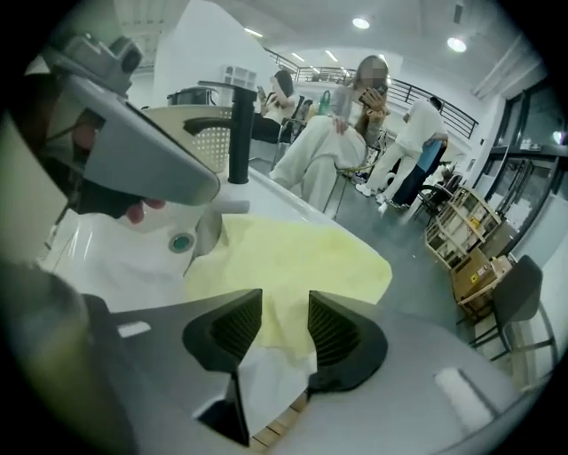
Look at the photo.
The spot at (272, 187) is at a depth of 27.5 cm.
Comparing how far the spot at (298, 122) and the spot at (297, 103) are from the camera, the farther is the spot at (298, 122).
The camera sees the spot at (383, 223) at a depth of 130.6 cm.
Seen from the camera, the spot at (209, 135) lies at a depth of 20.9 cm.
